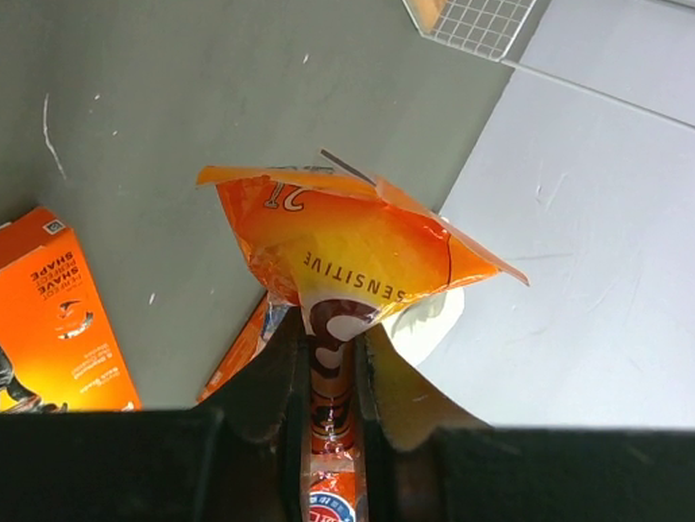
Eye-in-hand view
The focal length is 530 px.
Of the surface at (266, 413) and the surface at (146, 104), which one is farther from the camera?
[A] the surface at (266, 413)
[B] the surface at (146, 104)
B
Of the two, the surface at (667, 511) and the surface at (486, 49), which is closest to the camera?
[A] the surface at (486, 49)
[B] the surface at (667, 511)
B
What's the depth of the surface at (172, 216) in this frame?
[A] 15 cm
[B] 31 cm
B
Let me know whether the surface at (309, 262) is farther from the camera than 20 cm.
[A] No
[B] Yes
A
